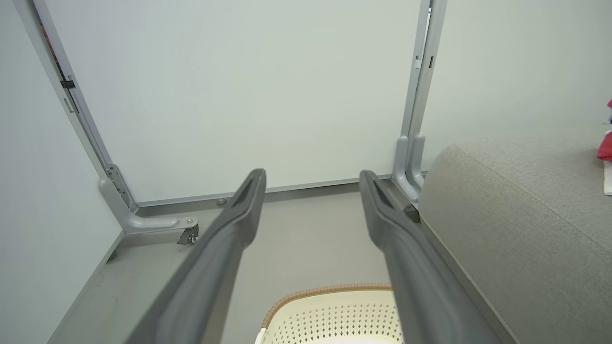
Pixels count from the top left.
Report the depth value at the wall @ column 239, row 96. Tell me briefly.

It's roughly 26.9 in from the lens.

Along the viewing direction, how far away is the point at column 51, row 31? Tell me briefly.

Maybe 20.7 in.

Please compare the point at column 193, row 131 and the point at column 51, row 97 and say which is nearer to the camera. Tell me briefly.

Pretty sure it's the point at column 51, row 97.

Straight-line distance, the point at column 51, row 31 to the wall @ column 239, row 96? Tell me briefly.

Best guess: 18.5 in.

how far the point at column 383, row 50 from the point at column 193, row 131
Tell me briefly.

About 24.3 in, straight-line.

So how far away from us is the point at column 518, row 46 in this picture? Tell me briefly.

Approximately 29.0 in.

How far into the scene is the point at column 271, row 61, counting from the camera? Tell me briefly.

It's about 25.7 in away.

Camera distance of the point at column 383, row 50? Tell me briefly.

The camera is 27.0 in from the point at column 383, row 50.

